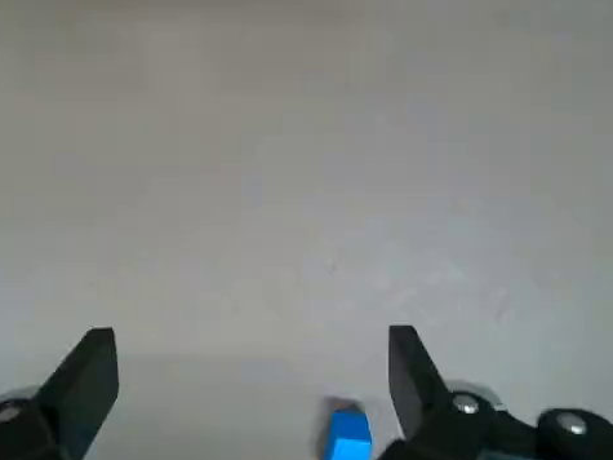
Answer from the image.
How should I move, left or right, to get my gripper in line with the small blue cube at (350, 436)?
right
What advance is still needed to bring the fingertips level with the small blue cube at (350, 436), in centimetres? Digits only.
9.7
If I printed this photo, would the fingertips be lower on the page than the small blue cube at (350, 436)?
no
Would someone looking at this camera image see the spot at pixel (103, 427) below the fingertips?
yes
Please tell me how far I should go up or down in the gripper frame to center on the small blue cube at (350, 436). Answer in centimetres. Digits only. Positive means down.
10.6
